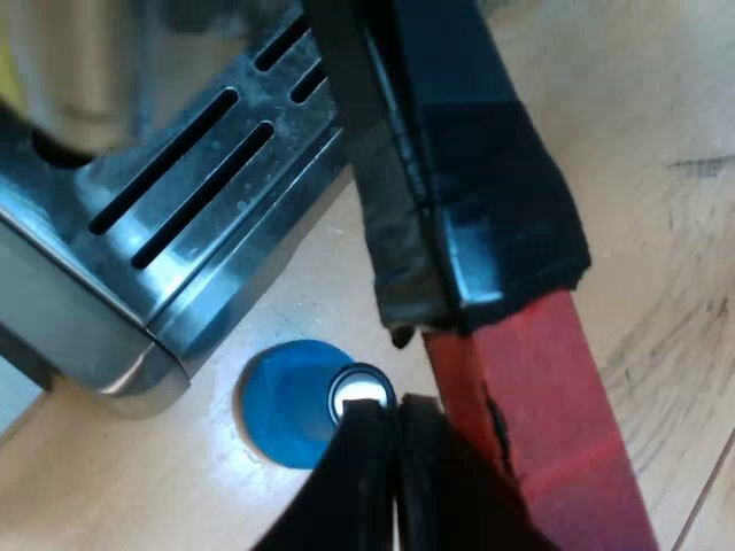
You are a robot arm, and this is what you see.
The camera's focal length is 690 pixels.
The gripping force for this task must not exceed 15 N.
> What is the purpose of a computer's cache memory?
Cache memory stores frequently used data so that the processor can access it quickly.
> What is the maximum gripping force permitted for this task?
The maximum permitted gripping force is 15 N.
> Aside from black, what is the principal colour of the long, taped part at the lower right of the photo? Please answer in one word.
Red
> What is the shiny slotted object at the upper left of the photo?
It appears to be the drip tray of an espresso machine.
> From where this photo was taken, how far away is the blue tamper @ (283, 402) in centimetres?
25.2cm.
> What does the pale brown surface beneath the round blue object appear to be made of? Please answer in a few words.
Wood or wood-like material
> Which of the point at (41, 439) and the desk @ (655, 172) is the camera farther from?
The desk @ (655, 172).
